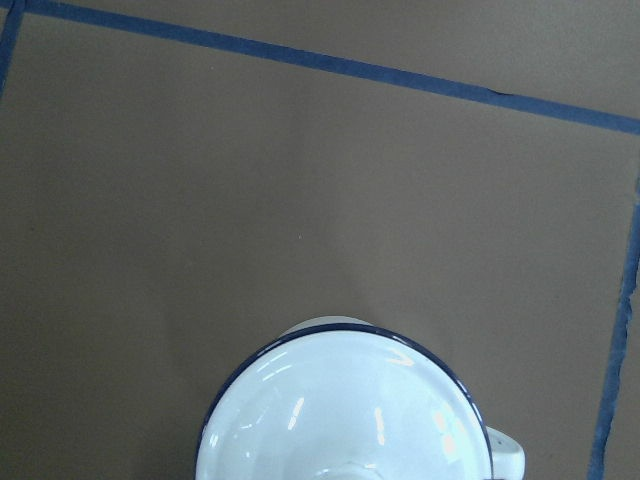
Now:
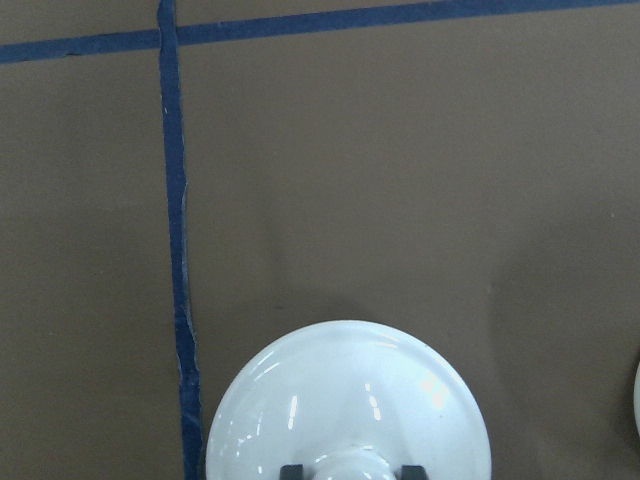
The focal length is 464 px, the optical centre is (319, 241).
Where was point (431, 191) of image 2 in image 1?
[173, 176]
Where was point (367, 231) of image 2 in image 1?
[116, 191]
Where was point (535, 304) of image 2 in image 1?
[219, 282]
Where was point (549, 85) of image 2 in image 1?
[288, 124]
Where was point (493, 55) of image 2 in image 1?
[254, 89]
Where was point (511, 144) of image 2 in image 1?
[244, 160]
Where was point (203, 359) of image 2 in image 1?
out of view
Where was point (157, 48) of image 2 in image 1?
[10, 9]
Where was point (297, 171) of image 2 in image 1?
[81, 132]
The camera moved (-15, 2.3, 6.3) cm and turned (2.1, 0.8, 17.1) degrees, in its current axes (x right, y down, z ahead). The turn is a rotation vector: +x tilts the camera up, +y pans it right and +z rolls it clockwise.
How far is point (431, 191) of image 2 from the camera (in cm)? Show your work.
Same point in image 1: (173, 176)
Lens distortion: small
Without the rotation = (173, 176) rotated by (-2.1, -0.8, -17.1) degrees = (156, 240)
Shift in x = 156 − 431 = -275 px
Pixels from centre = 156 − 319 = -163 px
Depth = (focal length × move right − pixels from centre × move ahead) ÷ shift = (464 × (-15) − (-163) × 6.3) ÷ (-275) = (-6960 − (-1026.9)) ÷ (-275) = -5933.1 ÷ (-275) = 21.6 cm
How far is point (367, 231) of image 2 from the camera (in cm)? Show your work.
Same point in image 1: (116, 191)
Lens distortion: small
Without the rotation = (116, 191) rotated by (-2.1, -0.8, -17.1) degrees = (105, 271)
Shift in x = 105 − 367 = -262 px
Pixels from centre = 105 − 319 = -214 px
Depth = (focal length × move right − pixels from centre × move ahead) ÷ shift = (464 × (-15) − (-214) × 6.3) ÷ (-262) = (-6960 − (-1348.2)) ÷ (-262) = -5611.8 ÷ (-262) = 21.4 cm
